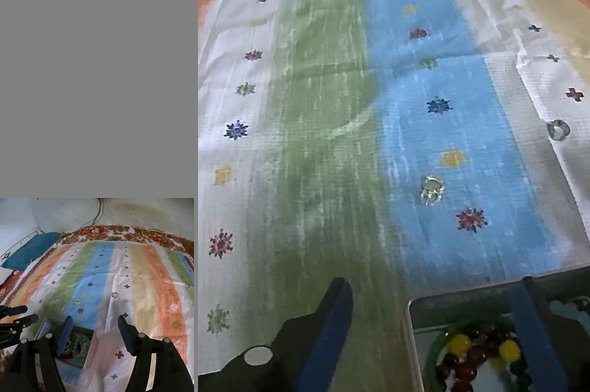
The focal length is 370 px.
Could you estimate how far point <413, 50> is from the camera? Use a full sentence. Point <413, 50> has a depth from the camera of 14.8 inches.
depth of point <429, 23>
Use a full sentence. Along the camera's viewing axis, point <429, 23> is 15.9 inches out.
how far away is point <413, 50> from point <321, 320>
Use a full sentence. distance from point <321, 320> to point <413, 50> is roughly 13.3 inches
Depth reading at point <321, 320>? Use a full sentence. The camera sees point <321, 320> at a depth of 3.9 inches.
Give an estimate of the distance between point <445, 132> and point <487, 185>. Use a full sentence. The direct distance between point <445, 132> and point <487, 185> works out to 2.5 inches.
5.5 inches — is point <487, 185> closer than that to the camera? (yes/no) No.
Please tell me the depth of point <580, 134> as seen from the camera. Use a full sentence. In camera coordinates, point <580, 134> has a depth of 12.4 inches.
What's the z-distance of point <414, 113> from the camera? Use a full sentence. Point <414, 113> sits 13.0 inches from the camera.
